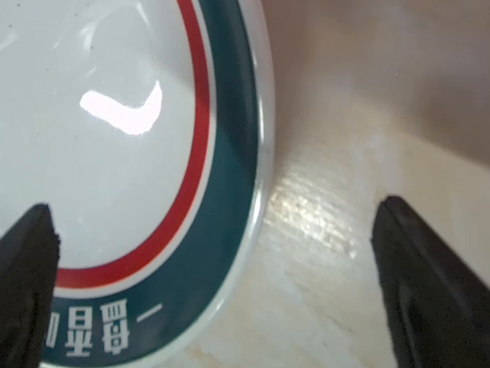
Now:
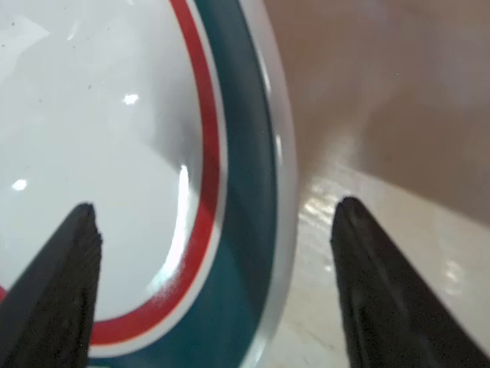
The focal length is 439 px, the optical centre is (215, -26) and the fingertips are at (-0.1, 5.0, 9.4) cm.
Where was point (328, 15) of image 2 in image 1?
[353, 18]
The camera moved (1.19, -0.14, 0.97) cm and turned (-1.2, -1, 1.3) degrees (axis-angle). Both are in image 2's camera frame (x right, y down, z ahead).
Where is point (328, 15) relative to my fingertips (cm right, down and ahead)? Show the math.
In image 1: (353, 18)
Lens distortion: small
Corrected for the turn = (353, 18) rotated by (1.2, 1, -1.3) degrees = (362, 6)
Shift in x = 362 - 328 = 34 px
Pixels from centre = 362 - 215 = 147 px
Depth = (focal length · move right - pixels from centre · move ahead) / shift = (439 · 1.19 - 147 · 0.97) / 34 = (522.41 - 142.59) / 34 = 379.82 / 34 = 11.2 cm
Right of the camera = (x - centre x) · depth / focal length = (328 - 215) · 11.2 / 439 = 2.9 cm
Down from the camera = (y - centre y) · depth / focal length = (15 - (-26)) · 11.2 / 439 = 1.0 cm
From the fingertips = (right, down, depth) - fingertips = (2.9, 1.0, 11.2) - (-0.1, 5.0, 9.4) = (3.0, -4.0, 1.8) cm
Between the fingers? no
